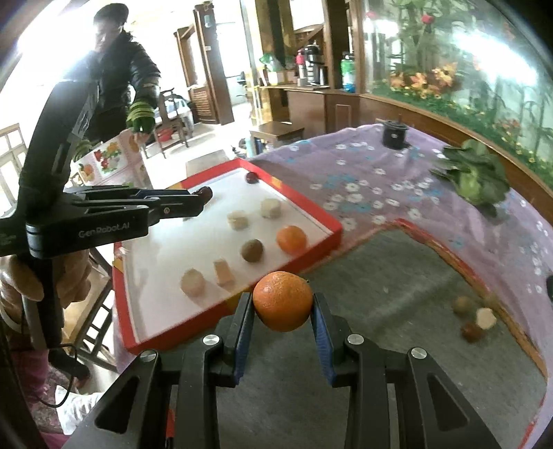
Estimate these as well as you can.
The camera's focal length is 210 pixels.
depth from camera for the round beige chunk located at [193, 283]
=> 206 millimetres
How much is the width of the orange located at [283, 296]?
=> 32 millimetres
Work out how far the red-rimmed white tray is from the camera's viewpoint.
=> 195 millimetres
